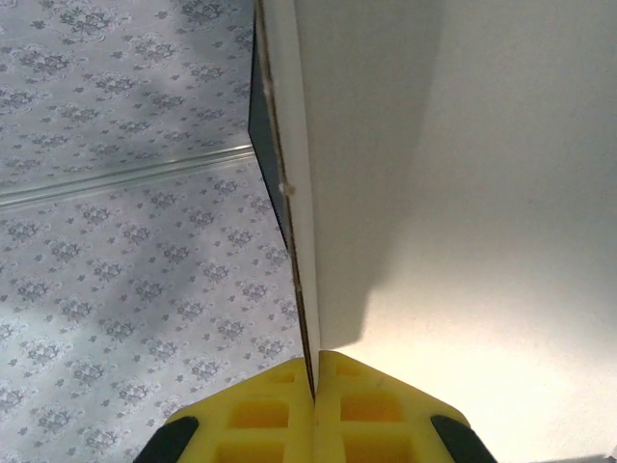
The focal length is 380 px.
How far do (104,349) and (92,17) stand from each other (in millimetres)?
545

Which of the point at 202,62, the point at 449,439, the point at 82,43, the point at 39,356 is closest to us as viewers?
the point at 449,439

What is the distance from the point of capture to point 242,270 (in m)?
0.77

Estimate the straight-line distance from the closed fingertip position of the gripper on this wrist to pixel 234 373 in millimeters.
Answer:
685

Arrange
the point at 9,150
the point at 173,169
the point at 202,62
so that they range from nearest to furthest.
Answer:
the point at 202,62 → the point at 9,150 → the point at 173,169

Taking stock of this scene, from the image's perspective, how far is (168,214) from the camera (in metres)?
0.77

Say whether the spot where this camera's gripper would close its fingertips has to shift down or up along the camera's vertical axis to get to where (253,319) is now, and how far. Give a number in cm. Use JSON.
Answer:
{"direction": "down", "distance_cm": 14.0}

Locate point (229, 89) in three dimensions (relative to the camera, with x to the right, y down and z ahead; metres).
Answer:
(-0.132, -0.236, 0.621)

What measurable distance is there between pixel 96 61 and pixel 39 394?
56.3 cm

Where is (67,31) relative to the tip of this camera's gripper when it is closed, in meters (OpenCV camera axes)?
(-0.280, -0.265, 0.334)

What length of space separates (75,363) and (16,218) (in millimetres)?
299

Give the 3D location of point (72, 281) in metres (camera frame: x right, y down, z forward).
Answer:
(-0.447, 0.093, 0.704)

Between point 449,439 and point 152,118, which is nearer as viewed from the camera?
point 449,439

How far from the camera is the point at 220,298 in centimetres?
75.0

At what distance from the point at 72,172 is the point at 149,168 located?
0.454ft

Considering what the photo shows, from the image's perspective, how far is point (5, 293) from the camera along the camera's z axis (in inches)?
26.65

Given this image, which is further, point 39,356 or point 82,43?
point 39,356

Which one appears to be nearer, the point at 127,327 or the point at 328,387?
the point at 328,387

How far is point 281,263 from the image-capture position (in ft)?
2.60

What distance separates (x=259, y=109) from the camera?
16.91 inches

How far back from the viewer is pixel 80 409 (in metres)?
0.65

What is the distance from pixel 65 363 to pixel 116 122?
17.16 inches

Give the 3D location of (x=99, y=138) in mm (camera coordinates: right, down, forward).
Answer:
(-361, -161, 642)

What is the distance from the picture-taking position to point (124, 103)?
22.73 inches

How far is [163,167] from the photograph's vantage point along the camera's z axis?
0.78m

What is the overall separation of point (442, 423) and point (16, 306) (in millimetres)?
833

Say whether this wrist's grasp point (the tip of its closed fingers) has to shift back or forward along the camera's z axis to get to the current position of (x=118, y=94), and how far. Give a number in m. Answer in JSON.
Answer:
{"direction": "forward", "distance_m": 0.458}
